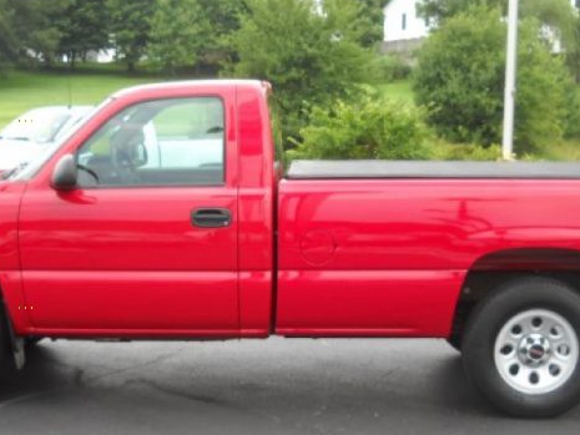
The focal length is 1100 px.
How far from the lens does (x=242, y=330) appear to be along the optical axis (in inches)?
252

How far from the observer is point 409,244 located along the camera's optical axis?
6255 mm

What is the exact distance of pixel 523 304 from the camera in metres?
6.38

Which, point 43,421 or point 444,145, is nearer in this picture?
point 43,421

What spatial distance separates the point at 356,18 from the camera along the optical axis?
25136 mm

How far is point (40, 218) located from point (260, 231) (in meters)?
1.28

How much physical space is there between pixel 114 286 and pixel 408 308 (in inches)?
66.9

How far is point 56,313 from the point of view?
6.42m

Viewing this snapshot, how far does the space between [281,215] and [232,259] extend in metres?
0.38

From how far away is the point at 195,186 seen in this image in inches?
251

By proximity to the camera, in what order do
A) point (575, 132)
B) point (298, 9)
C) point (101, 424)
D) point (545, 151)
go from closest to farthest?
1. point (101, 424)
2. point (298, 9)
3. point (545, 151)
4. point (575, 132)

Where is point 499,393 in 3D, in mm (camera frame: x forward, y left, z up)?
(6338, -1202, -1009)

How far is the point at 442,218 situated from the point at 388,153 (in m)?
11.2

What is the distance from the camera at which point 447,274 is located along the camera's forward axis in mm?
6294

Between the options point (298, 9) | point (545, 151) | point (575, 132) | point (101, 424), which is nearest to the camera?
point (101, 424)

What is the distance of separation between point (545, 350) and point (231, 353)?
249 centimetres

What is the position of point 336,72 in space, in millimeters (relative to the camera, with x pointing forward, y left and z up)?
(24155, -1003, 3148)

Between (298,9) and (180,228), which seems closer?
(180,228)

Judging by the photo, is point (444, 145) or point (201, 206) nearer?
point (201, 206)

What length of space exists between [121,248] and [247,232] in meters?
0.73

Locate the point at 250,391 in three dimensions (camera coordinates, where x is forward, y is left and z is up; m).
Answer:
(6.93, 0.25, -1.10)

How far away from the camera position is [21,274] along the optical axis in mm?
6386

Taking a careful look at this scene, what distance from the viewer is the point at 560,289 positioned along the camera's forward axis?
21.0ft
